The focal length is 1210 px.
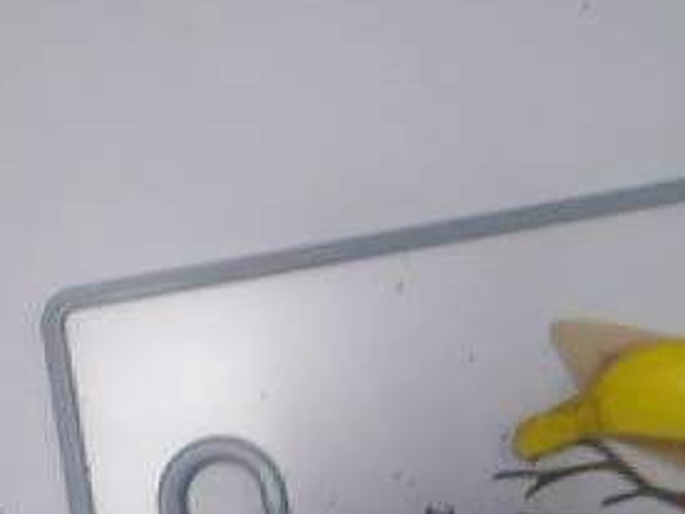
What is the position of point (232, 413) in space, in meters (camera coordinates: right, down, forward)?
(-0.035, 0.049, 0.382)

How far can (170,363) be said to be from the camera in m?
0.384

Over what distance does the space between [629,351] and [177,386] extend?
0.452ft

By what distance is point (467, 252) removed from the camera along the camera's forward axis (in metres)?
0.392

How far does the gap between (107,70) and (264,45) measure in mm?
53

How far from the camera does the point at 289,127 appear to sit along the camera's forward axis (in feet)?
1.318

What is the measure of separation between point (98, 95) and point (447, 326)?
13.8 centimetres

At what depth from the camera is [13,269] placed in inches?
15.42

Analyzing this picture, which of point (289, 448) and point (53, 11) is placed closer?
point (289, 448)

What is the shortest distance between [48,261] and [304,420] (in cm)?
9.9

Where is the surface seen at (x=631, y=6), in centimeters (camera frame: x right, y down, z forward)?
(9.3, -8.1, 41.1)

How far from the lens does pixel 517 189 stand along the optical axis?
1.309 feet

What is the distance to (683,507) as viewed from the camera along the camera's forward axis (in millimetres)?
378

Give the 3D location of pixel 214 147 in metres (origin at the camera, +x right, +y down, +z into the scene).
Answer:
(-0.042, -0.036, 0.400)

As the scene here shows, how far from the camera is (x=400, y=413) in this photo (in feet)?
1.253

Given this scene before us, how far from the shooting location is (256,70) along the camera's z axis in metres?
0.405

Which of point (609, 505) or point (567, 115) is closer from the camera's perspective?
point (609, 505)

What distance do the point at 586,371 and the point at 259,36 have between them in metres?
0.152

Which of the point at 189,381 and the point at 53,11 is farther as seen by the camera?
the point at 53,11

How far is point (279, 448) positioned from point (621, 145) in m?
0.146

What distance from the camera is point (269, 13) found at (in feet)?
1.341
